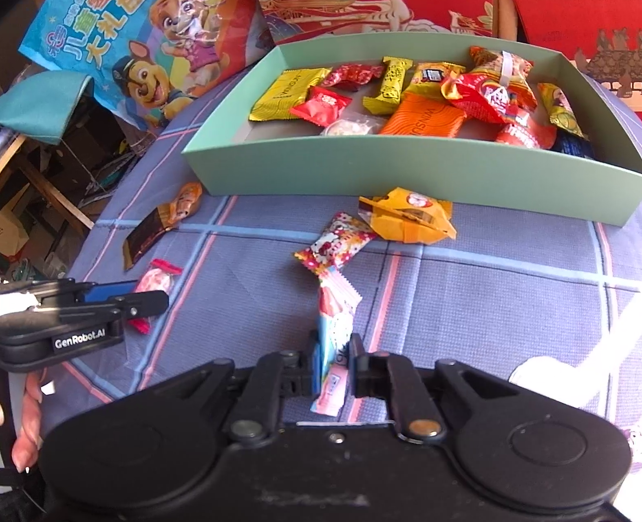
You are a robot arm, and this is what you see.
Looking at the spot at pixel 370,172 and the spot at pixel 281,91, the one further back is the spot at pixel 281,91.
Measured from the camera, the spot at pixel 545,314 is 0.148 m away.
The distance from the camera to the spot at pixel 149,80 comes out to 0.407 m.
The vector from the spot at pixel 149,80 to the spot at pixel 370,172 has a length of 0.477 m.
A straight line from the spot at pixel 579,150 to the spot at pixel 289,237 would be 0.268 m long.
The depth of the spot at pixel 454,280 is 0.177 m.
